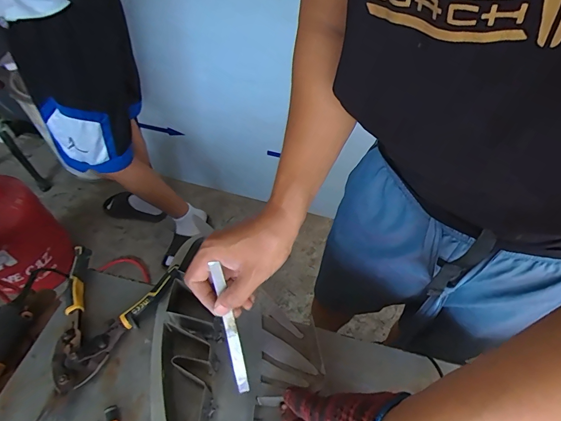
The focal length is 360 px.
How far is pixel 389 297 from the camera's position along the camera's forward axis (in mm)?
634

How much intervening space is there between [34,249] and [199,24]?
0.988 m

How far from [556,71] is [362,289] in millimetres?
518

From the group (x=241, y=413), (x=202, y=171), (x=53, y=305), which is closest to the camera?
(x=241, y=413)

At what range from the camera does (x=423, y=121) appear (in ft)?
0.952

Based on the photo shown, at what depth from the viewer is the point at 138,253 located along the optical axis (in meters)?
1.428

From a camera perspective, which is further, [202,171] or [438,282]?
[202,171]

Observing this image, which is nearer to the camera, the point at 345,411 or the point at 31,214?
the point at 345,411

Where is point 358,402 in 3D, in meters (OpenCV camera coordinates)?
(0.073, 0.179, 0.333)

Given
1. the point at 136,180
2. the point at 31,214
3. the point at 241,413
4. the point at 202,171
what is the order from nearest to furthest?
the point at 241,413 < the point at 31,214 < the point at 136,180 < the point at 202,171

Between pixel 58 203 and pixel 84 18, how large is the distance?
987mm

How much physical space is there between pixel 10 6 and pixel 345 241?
32.03 inches

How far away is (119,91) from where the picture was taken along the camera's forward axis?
3.562 ft

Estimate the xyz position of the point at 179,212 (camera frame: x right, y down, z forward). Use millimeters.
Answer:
(-463, 10, 1640)

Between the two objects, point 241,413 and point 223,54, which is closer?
point 241,413

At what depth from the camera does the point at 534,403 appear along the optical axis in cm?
23.5

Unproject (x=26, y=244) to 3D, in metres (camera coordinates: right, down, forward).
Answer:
(-0.800, 0.109, 1.136)

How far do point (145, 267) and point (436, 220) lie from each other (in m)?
1.209

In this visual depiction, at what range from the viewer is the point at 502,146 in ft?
0.844

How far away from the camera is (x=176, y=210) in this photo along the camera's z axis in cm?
162.9

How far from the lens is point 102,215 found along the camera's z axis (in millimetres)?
1601

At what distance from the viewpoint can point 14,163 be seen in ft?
5.743

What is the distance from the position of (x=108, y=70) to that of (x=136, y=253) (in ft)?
2.330
